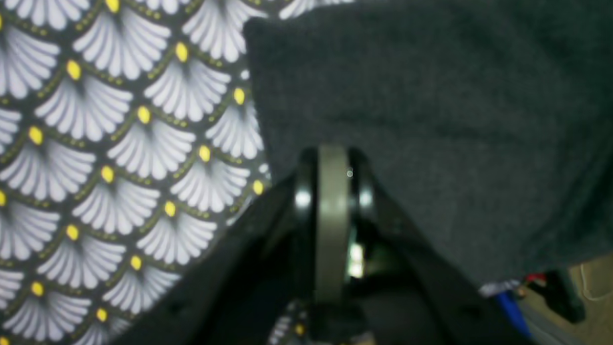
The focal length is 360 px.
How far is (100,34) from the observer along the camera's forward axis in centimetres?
13.9

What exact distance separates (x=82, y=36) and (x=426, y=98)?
131 mm

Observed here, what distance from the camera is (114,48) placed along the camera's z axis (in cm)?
14.1

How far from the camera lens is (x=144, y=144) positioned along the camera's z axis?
0.150 metres

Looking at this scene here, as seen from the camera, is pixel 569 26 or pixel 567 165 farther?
pixel 567 165

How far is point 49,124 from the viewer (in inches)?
5.60

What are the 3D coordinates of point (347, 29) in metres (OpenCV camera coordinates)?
(0.015, -0.052, 0.134)

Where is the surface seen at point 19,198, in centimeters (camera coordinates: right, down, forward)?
(-11.1, 1.1, 14.6)

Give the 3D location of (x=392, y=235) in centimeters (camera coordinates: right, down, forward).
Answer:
(1.9, 1.4, 8.1)

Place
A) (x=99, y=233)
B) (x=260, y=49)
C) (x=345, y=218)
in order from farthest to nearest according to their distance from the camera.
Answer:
(x=99, y=233), (x=260, y=49), (x=345, y=218)

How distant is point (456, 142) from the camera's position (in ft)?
0.508

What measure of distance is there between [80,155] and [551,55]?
19.9cm

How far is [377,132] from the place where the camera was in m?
0.147

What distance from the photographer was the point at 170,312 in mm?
62

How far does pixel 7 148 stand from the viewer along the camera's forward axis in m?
0.141

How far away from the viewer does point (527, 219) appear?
0.172 metres

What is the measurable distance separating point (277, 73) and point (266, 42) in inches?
0.43

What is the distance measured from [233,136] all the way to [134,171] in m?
0.042

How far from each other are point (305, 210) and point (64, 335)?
0.453 ft

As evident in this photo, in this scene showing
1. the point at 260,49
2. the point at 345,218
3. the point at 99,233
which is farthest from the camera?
the point at 99,233

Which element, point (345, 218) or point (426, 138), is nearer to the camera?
point (345, 218)

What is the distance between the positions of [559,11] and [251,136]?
5.48 inches
